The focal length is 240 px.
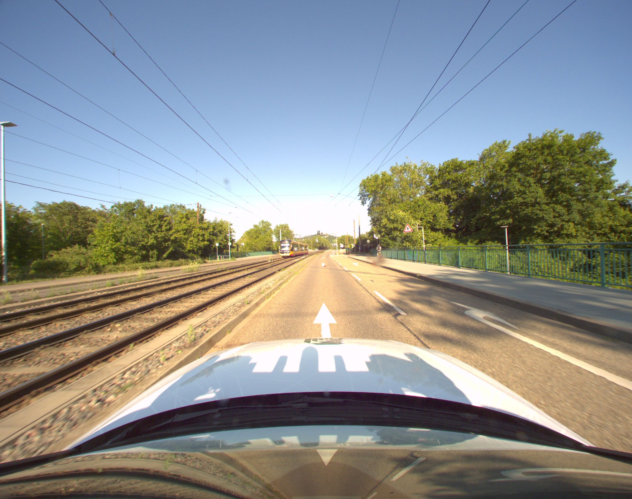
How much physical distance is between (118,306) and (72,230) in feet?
201

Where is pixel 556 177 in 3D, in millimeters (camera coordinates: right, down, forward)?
(26418, -7820, 26467)

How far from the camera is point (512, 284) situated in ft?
26.3

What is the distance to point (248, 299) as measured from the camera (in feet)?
21.6

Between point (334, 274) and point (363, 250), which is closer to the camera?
point (334, 274)

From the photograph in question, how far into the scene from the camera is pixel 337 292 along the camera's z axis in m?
8.30

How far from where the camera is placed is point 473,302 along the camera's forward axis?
21.5 feet

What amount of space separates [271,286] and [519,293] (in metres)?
7.79

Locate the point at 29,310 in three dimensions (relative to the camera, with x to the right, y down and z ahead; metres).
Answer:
(-7.81, 1.66, 6.34)

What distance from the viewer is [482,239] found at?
3529 centimetres

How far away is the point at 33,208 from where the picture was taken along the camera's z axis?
148 ft

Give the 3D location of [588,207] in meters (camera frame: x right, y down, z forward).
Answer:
(27.96, -4.21, 24.64)

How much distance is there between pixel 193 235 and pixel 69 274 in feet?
86.3

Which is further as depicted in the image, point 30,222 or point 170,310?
point 30,222

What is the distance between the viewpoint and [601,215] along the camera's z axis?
25742mm

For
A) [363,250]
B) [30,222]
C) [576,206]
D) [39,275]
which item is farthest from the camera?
[363,250]

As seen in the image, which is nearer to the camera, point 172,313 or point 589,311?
point 589,311

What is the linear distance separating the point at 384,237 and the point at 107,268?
29279 millimetres

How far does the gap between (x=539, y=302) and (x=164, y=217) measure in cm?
2933

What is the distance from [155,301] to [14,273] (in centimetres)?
1442

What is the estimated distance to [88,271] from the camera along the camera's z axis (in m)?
17.1

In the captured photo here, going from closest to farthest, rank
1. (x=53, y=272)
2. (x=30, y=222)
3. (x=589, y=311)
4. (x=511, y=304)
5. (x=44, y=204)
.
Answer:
(x=589, y=311) < (x=511, y=304) < (x=53, y=272) < (x=30, y=222) < (x=44, y=204)

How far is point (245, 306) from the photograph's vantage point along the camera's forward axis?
19.2 feet
